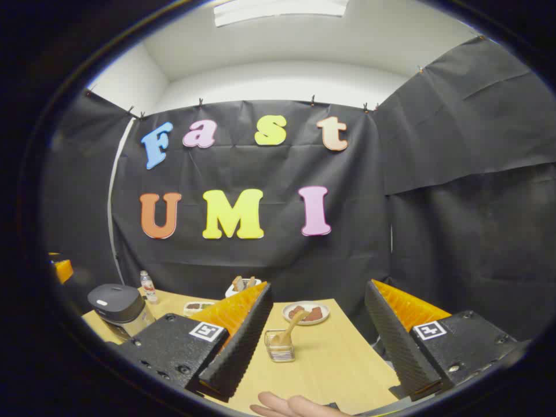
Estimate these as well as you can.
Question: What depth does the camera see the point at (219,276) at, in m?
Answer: It's 0.978 m away.

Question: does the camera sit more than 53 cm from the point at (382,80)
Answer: Yep

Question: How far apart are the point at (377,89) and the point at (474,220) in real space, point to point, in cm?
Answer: The distance is about 158.1 cm.

